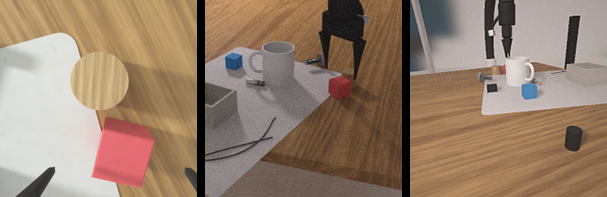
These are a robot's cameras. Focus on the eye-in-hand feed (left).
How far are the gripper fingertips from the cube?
around 1.7 cm
